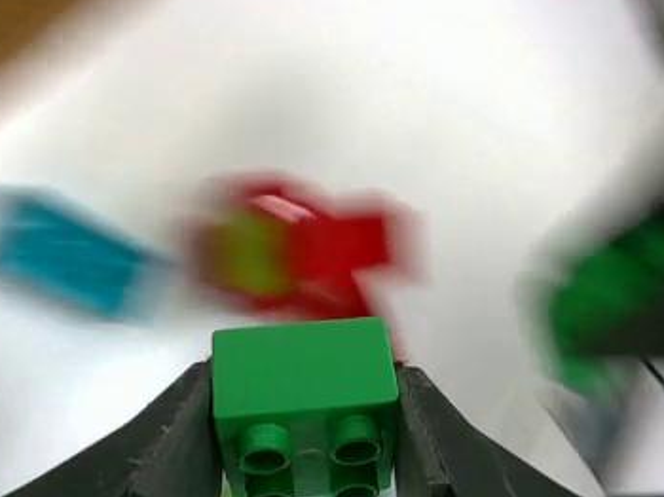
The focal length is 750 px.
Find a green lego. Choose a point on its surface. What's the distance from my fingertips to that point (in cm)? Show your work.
Where the fingertips would meet: pixel (309, 380), depth ~ 14.9 cm
Green lego: pixel (304, 391), depth ~ 12.5 cm
Forward = object depth - fingertip depth = 12.5 - 14.9 = -2.4 cm
Right of the fingertips ~ 0.0 cm
Down from the fingertips ~ -0.1 cm
Distance = sqrt(forward**2 + right**2 + down**2) = sqrt((-2.4)**2 + 0.0**2 + (-0.1)**2) = 2.4 cm
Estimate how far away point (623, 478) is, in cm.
60.2
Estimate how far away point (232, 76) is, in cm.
36.0
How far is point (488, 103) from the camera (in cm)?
49.1
